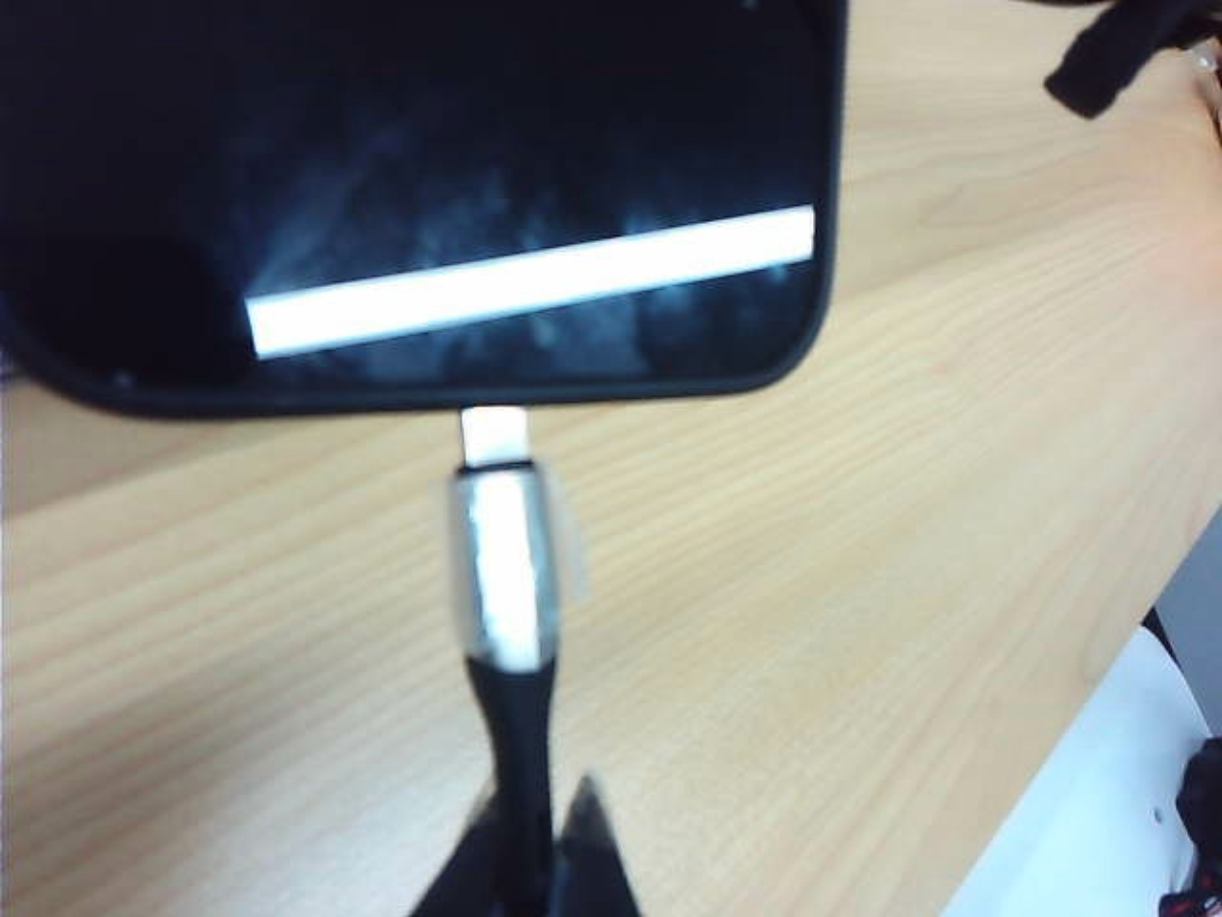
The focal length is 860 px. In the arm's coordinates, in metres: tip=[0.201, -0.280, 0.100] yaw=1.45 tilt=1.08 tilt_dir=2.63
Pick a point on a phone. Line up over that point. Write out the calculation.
Phone: at (277, 205)
Going straight down, the gripper lands at: (319, 829)
Gap right in the image: about -0.045 m
Gap up in the image: about 0.039 m
Image right, in the arm's axes = (cos(yaw), sin(yaw)) = (cos(1.45), sin(1.45)) = (0.121, 0.993)
Image up, in the arm's axes = (-sin(yaw), cos(yaw)) = (-0.993, 0.121)
Move = gap right * image right + gap up * image up = -0.045 * (0.121, 0.993) + 0.039 * (-0.993, 0.121) = (-0.044, -0.040) m
Target = tip + move = (0.201, -0.280) + (-0.044, -0.040) = (0.157, -0.320) m
Distance to move = sqrt((-0.044)^2 + (-0.040)^2) = 0.059 m
Lined up before the move (within 0.02 m)? 0.059 >= 0.02, so no
